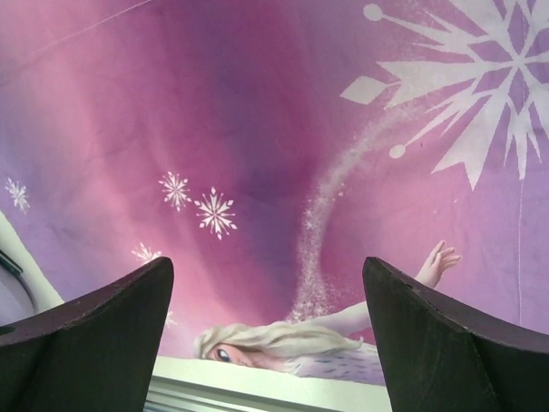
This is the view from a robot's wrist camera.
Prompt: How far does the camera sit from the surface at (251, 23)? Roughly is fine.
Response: 22cm

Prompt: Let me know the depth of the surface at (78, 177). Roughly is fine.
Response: 35cm

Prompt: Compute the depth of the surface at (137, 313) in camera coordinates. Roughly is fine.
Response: 11cm

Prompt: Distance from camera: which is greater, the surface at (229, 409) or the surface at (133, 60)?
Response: the surface at (229, 409)

